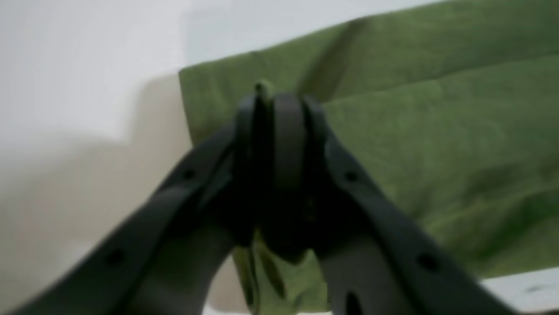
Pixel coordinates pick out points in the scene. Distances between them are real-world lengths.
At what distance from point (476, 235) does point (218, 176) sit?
131mm

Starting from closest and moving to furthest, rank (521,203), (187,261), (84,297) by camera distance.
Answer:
(84,297), (187,261), (521,203)

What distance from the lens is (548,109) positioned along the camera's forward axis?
165mm

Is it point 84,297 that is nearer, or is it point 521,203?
point 84,297

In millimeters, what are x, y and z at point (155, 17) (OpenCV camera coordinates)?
(-67, -76, 187)

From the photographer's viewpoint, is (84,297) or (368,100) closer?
(84,297)

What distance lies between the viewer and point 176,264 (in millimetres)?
72

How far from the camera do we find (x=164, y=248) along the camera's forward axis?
67 millimetres

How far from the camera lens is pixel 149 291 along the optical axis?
6.2cm

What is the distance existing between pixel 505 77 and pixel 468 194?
63 millimetres

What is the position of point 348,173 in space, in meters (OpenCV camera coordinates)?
(0.017, 0.004, 0.088)

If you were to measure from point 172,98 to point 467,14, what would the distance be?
0.163m

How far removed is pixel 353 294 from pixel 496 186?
11.5 centimetres

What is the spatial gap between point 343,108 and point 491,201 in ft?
0.258

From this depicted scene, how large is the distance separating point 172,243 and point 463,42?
184 millimetres

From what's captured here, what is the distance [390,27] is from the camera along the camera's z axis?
18.6cm

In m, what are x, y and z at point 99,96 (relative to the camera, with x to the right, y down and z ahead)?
(-0.095, -0.032, 0.182)

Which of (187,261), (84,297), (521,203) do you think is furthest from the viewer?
(521,203)

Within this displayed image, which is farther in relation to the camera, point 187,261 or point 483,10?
point 483,10

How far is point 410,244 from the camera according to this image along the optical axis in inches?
2.64

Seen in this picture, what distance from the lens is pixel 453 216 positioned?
0.532ft

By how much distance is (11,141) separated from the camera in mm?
182

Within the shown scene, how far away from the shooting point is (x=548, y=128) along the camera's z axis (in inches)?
6.39
